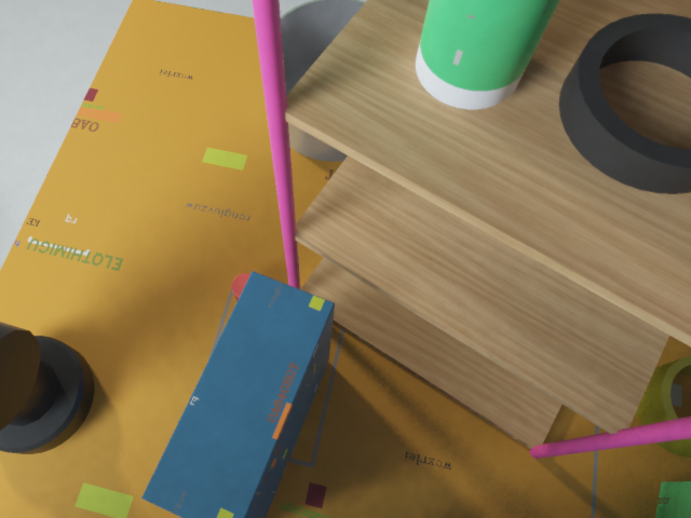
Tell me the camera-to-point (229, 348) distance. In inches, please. 15.0 inches
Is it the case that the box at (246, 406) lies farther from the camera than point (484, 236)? no
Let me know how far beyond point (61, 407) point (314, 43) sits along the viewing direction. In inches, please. 7.6 inches
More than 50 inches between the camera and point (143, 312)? no
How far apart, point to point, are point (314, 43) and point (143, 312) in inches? 15.8 inches
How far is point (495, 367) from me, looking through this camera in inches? 23.0 inches
